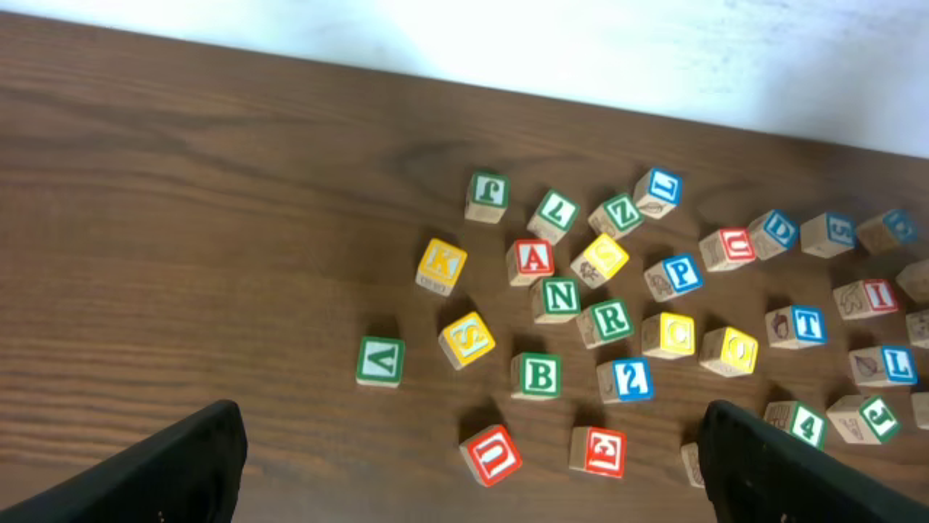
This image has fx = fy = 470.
Does the red-lettered cube at [598, 443] have to be shifted right or left in the frame to come in line with the gripper? Format: JSON
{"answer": "left"}
What's the vertical direction in the image for the gripper to retreat from the red-lettered cube at [598, 443]? Format: JSON
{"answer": "up"}
Looking from the yellow cube at [466, 340] in the image, is the red-lettered cube at [598, 443] up or down? Format: JSON
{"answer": "down"}
